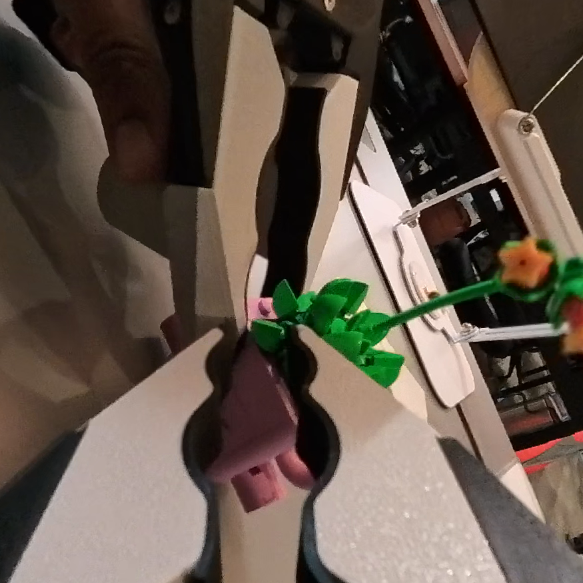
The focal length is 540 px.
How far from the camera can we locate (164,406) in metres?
0.097

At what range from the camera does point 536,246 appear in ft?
0.404

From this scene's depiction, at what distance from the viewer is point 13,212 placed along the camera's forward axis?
17.0cm

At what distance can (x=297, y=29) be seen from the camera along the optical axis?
6.99 inches

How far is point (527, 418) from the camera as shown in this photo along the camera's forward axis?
133.02 inches

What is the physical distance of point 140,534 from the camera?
0.070 meters

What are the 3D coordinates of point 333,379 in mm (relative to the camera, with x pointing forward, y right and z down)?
(108, 8, 19)

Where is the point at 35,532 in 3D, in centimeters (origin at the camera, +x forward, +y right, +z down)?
(6.9, -3.6, 3.4)

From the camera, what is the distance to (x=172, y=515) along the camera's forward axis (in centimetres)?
7.3

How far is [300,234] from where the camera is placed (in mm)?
189

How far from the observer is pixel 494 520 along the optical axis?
75mm

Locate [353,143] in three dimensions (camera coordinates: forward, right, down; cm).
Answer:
(20.4, 2.1, -4.9)

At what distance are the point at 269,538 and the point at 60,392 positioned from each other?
0.101 m
